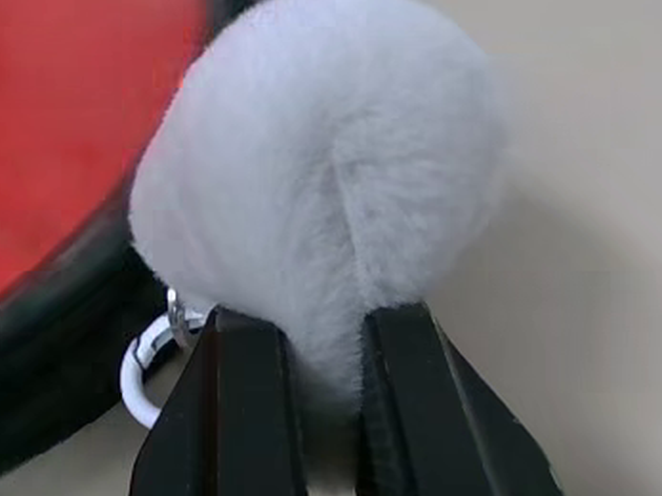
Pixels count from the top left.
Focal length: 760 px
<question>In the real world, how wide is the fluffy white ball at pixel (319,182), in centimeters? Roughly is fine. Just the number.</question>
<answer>4</answer>
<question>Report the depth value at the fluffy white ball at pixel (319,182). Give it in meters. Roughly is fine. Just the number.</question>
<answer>0.08</answer>
